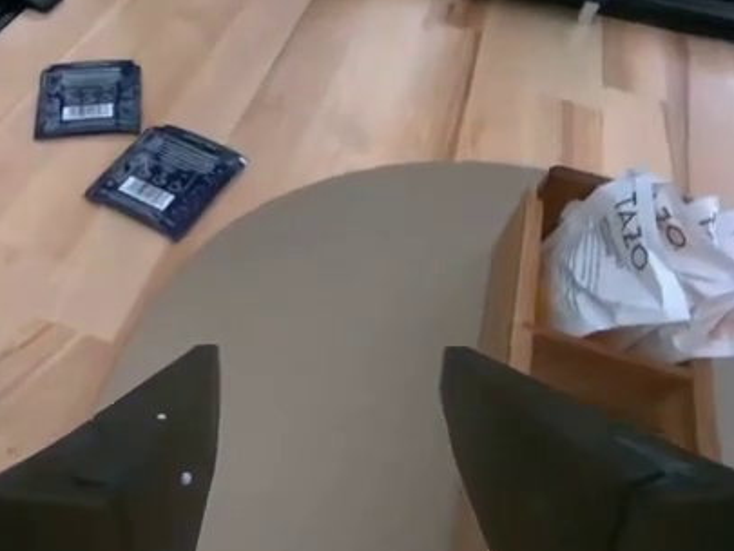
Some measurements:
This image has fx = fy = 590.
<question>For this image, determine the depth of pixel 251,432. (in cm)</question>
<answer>25.5 cm</answer>
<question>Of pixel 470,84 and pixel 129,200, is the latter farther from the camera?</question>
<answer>No</answer>
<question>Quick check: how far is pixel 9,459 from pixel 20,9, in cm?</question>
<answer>35.1 cm</answer>
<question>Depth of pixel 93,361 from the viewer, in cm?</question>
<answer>26.0 cm</answer>
